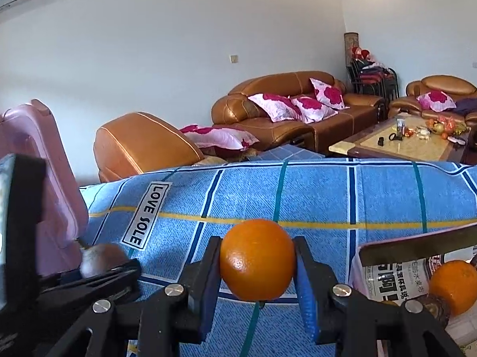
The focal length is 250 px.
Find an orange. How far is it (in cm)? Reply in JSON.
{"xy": [257, 260], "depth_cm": 9.8}
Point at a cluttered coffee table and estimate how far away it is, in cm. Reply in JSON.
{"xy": [400, 140], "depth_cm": 136.7}
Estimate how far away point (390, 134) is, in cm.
149.6
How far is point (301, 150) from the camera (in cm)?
141.0
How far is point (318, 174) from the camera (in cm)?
26.3
